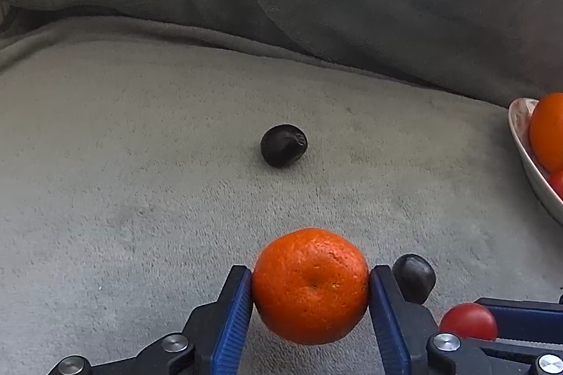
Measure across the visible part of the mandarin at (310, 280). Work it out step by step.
True size ≈ 4.0 cm
Edge pixels: (308, 346), (312, 227)
Apparent size = √((312 - 308)² + (346 - 227)²) = 119 px
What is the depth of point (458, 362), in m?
0.070
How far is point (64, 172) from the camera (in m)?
0.152
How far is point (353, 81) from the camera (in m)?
0.273
